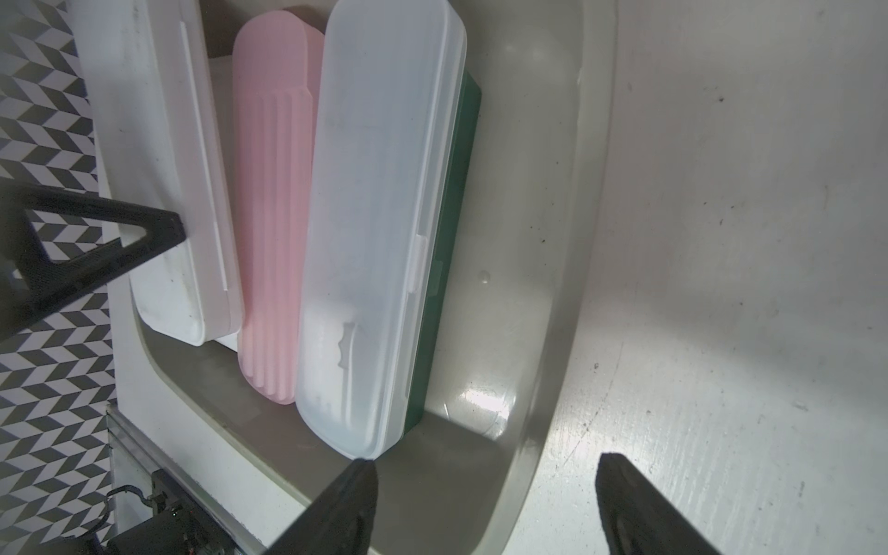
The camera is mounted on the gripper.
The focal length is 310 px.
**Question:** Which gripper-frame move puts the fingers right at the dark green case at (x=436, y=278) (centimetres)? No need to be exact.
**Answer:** left 1 centimeter, up 2 centimeters, forward 9 centimeters

